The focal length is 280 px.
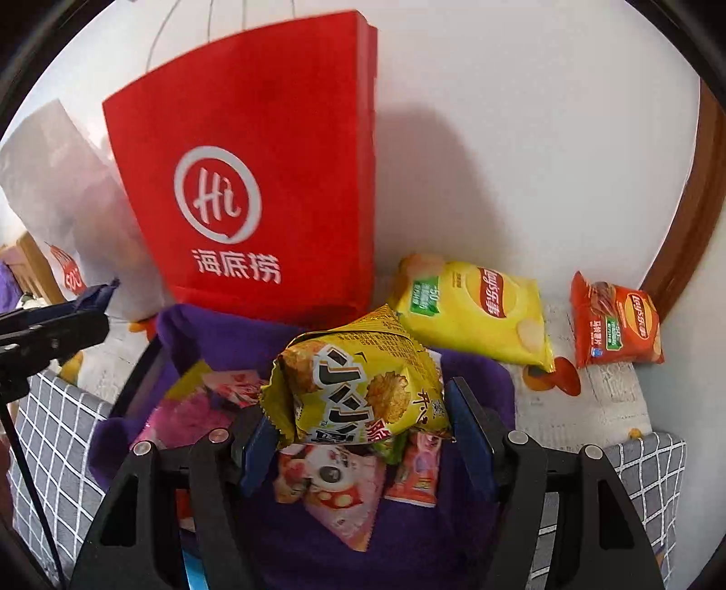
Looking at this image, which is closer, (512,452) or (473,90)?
(512,452)

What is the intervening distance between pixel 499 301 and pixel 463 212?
0.109 meters

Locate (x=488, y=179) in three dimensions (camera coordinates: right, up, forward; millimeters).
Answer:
(131, 141, 262)

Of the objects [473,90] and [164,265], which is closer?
[473,90]

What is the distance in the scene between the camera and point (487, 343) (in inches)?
9.53

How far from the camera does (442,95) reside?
0.683ft

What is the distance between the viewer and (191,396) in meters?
0.168

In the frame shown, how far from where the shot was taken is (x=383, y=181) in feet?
0.923

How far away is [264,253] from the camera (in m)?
0.205

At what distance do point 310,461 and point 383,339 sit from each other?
0.092m

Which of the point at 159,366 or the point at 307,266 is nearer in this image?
the point at 307,266

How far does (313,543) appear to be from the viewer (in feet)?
0.470

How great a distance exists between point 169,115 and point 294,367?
19.5cm

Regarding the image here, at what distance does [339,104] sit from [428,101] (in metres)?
0.157

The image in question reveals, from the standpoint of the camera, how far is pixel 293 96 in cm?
11.6

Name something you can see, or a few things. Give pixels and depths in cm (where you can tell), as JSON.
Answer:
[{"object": "orange chip bag", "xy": [617, 318]}, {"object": "yellow cracker packet", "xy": [359, 386], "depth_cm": 8.6}, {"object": "yellow chip bag", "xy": [477, 313], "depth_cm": 25.2}]

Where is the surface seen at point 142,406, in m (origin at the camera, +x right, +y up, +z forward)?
(-0.223, -0.096, 0.195)

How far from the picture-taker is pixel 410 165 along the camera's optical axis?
266 millimetres
